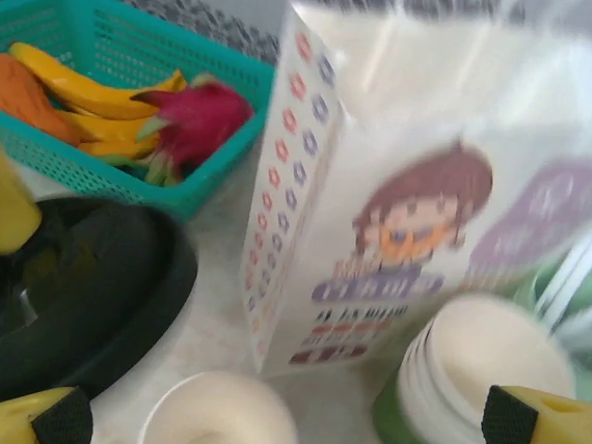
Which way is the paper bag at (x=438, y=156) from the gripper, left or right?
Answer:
right
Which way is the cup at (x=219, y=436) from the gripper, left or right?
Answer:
left
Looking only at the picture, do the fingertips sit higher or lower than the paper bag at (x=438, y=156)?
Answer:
lower
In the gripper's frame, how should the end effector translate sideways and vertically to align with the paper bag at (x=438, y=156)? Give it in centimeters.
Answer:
right: 7.0 / up: 3.2
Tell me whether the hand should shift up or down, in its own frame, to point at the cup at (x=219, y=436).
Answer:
down
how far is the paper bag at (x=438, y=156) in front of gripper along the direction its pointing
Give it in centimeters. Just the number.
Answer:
11.8
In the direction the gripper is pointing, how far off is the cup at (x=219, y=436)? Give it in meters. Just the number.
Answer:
0.165
